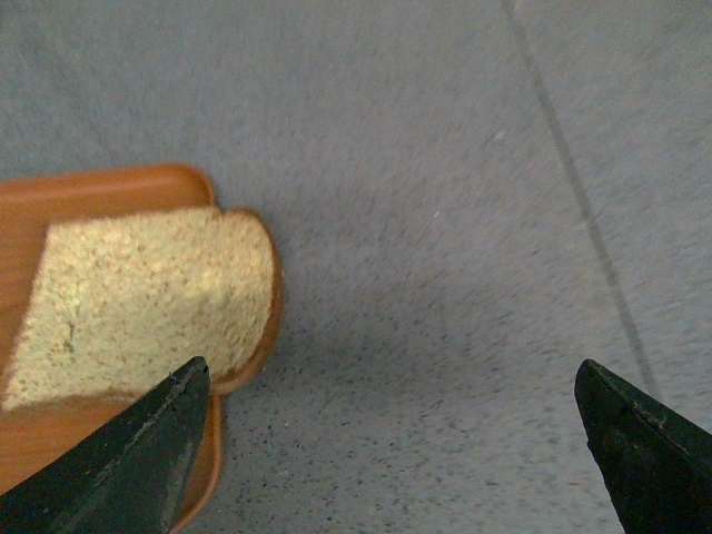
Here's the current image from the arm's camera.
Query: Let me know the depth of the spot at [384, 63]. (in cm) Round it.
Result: Roughly 37 cm from the viewpoint.
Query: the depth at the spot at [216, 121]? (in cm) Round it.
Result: About 33 cm.
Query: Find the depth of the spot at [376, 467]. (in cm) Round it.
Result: I'd say 22 cm.
